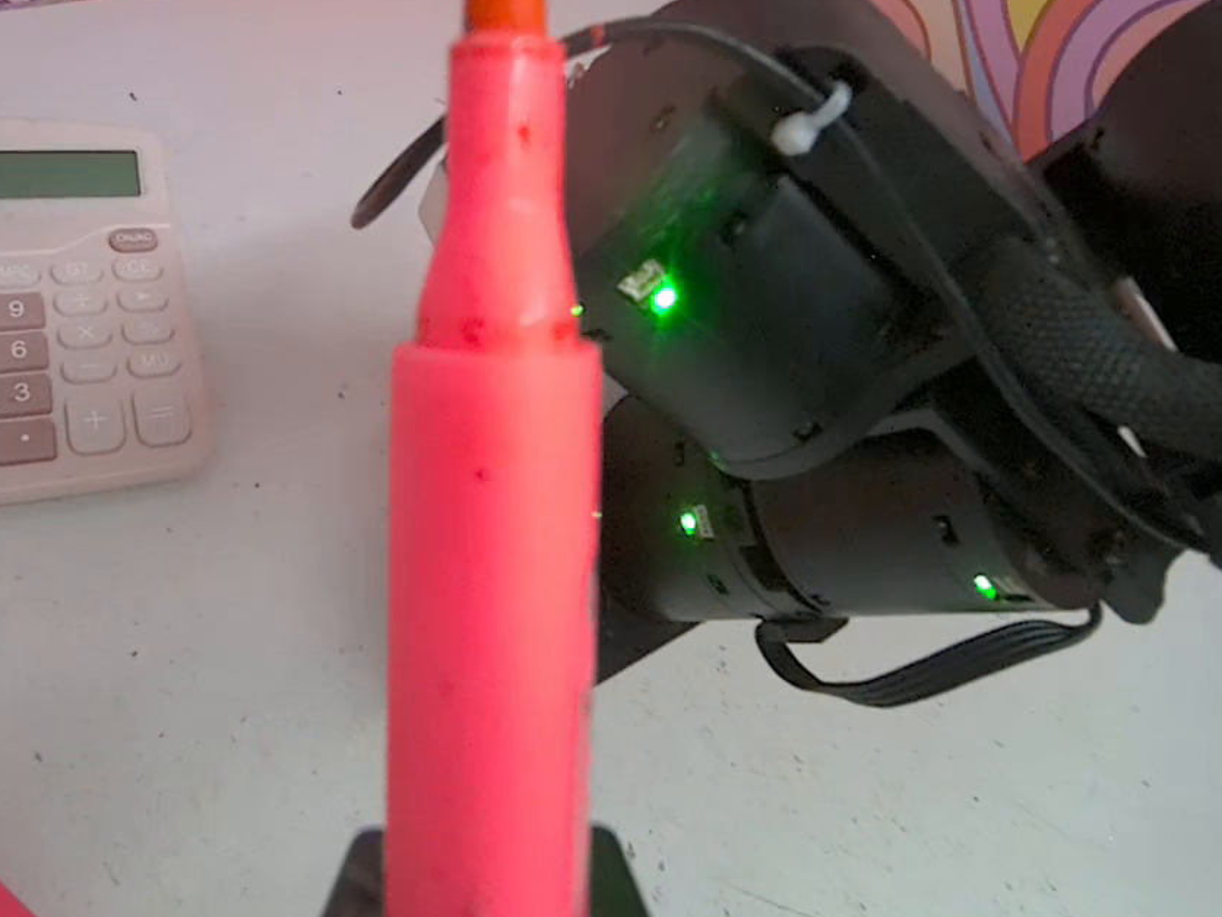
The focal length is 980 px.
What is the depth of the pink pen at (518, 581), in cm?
6.9
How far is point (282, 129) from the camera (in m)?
0.504
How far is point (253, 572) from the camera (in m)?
0.321
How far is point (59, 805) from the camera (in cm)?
26.0
